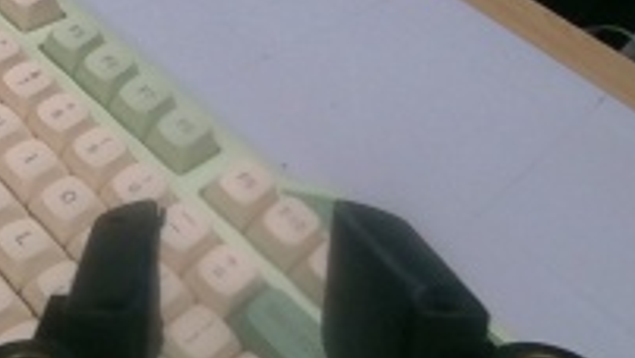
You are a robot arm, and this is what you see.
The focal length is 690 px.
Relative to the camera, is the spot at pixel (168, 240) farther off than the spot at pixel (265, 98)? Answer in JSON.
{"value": false}
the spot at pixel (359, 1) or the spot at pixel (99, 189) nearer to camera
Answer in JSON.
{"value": "spot at pixel (99, 189)"}
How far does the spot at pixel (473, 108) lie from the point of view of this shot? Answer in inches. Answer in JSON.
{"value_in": 13.9}
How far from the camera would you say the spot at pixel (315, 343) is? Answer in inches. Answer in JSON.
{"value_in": 7.2}
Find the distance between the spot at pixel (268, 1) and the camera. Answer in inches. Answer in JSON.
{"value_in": 14.4}
